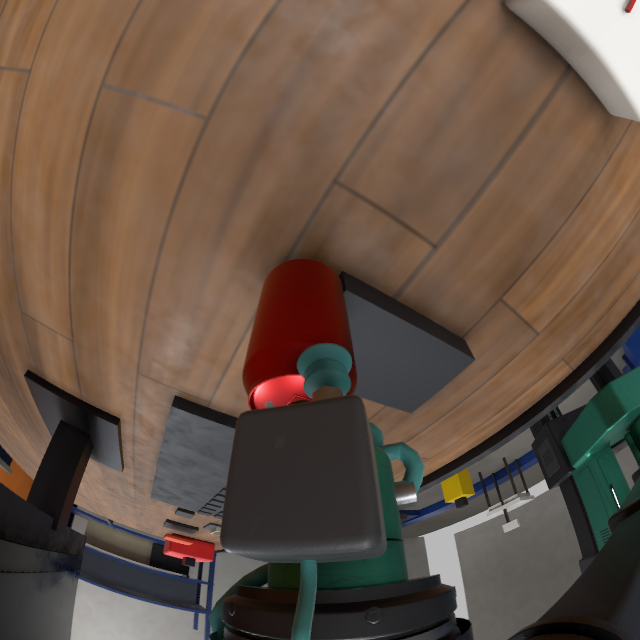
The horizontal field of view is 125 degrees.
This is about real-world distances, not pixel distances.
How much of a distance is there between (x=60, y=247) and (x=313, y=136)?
10.18 inches

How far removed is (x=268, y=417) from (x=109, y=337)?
31.1 cm

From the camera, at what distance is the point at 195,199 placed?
0.193 meters

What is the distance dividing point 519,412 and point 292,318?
458 millimetres

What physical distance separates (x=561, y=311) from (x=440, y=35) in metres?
0.314

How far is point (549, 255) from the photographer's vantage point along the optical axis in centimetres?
22.4

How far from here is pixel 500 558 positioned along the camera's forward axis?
17.194ft

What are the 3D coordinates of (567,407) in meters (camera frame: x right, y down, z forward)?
(2.670, 0.944, 2.266)

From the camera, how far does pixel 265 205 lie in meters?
0.200

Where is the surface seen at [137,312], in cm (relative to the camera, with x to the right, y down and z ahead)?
(-18.3, -0.8, 25.5)

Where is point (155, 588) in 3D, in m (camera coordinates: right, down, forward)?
(-2.024, 3.304, 2.097)

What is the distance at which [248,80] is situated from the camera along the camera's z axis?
0.467 ft

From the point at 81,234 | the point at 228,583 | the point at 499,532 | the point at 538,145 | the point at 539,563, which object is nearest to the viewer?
the point at 538,145

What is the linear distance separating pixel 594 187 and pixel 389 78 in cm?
22.5

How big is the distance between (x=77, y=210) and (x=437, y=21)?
1.049 ft

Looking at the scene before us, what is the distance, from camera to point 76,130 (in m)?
0.141

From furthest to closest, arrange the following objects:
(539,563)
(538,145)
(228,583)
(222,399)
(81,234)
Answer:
(539,563) → (228,583) → (222,399) → (81,234) → (538,145)

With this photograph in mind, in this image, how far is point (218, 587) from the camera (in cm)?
349.4

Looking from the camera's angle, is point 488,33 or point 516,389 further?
point 516,389

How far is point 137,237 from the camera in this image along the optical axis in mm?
207

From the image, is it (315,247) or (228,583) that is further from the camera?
(228,583)

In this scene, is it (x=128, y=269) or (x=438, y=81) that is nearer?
(x=438, y=81)

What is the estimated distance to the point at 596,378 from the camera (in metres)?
0.716
